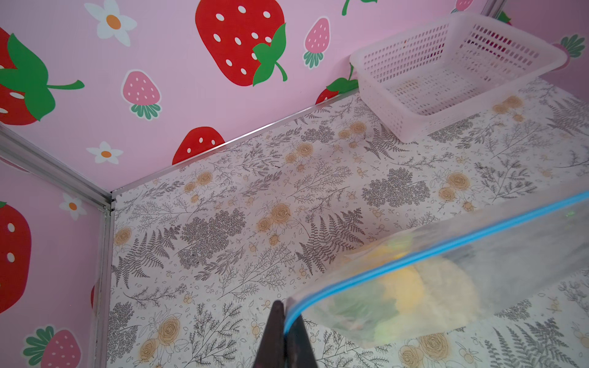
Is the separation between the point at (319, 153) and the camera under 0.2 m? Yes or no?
No
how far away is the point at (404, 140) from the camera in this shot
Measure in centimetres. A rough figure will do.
~47 cm
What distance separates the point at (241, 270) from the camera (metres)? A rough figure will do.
~0.40 m
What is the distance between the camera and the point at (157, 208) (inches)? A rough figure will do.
~20 in
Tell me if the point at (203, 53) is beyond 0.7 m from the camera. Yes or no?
No
